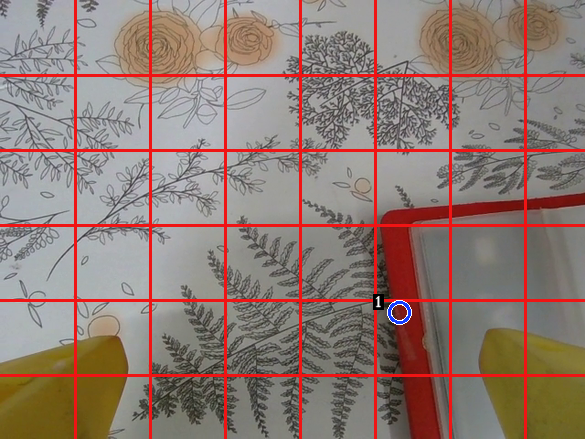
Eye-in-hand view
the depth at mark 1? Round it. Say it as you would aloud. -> Six inches
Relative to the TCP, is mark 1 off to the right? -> Yes
